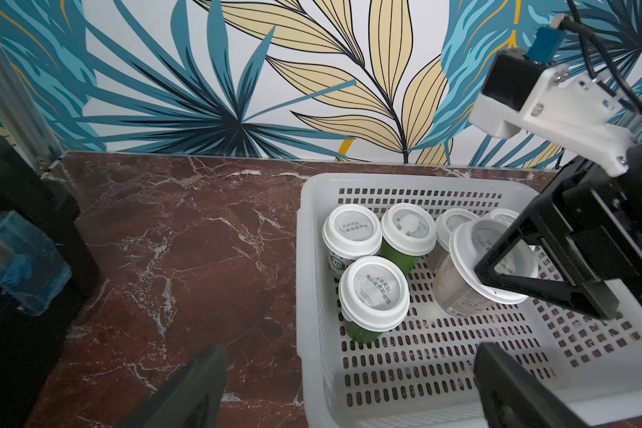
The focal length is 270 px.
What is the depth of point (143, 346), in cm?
27.8
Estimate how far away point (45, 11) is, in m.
0.36
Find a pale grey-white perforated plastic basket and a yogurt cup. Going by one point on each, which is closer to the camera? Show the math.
Pale grey-white perforated plastic basket: pixel (394, 390), depth ≈ 28.5 cm
Yogurt cup: pixel (351, 225), depth ≈ 32.9 cm
Compare the depths: 28.5 < 32.9
Closer to the camera: pale grey-white perforated plastic basket
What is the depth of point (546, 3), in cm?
47.2
